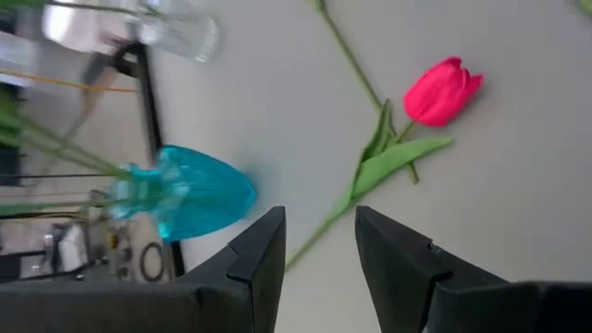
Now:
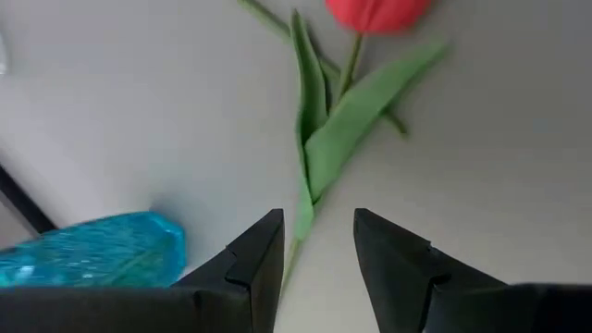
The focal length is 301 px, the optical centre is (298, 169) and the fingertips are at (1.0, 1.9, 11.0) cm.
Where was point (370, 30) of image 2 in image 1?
[418, 120]
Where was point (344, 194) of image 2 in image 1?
[371, 202]
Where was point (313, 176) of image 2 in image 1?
[359, 180]
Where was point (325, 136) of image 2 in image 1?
[374, 162]
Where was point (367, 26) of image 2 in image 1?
[417, 117]
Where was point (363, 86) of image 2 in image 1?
[404, 146]
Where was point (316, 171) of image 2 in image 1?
[361, 180]
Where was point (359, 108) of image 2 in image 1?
[398, 155]
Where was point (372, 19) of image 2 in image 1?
[421, 115]
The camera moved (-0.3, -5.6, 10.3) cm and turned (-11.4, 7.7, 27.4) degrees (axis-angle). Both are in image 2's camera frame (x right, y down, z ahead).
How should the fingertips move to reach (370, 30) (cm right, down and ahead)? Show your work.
In image 1: (418, 120)
Lens distortion: small
Corrected for the turn = (418, 120) rotated by (11.4, -7.7, -27.4) degrees = (330, 18)
Parallax in x = 330 − 370 = -40 px
Pixels from centre = 330 − 298 = 32 px
Depth = (focal length × move right − pixels from centre × move ahead) ÷ parallax = (301 × (-0.3) − 32 × 10.3) ÷ (-40) = (-90.3 − 329.6) ÷ (-40) = -419.9 ÷ (-40) = 10.5 cm
Right of the camera = (x − centre x) × depth ÷ focal length = (370 − 298) × 10.5 ÷ 301 = 2.5 cm
Down from the camera = (y − centre y) × depth ÷ focal length = (30 − 169) × 10.5 ÷ 301 = -4.8 cm
From the fingertips = (right, down, depth) − fingertips = (2.5, -4.8, 10.5) − (1.0, 1.9, 11.0) = (1.5, -6.7, -0.5) cm
Between the fingers? no
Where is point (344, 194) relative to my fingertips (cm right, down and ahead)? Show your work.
In image 1: (371, 202)
Lens distortion: small
Corrected for the turn = (371, 202) rotated by (11.4, -7.7, -27.4) degrees = (324, 117)
Parallax in y = 117 − 194 = -77 px
Pixels from centre = 117 − 169 = -52 px
Depth = (focal length × move down − pixels from centre × move ahead) ÷ parallax = (301 × (-5.6) − (-52) × 10.3) ÷ (-77) = (-1685.6 − (-535.6)) ÷ (-77) = -1150 ÷ (-77) = 14.9 cm
Right of the camera = (x − centre x) × depth ÷ focal length = (344 − 298) × 14.9 ÷ 301 = 2.3 cm
Down from the camera = (y − centre y) × depth ÷ focal length = (194 − 169) × 14.9 ÷ 301 = 1.2 cm
From the fingertips = (right, down, depth) − fingertips = (2.3, 1.2, 14.9) − (1.0, 1.9, 11.0) = (1.3, -0.7, 3.9) cm
Between the fingers? no
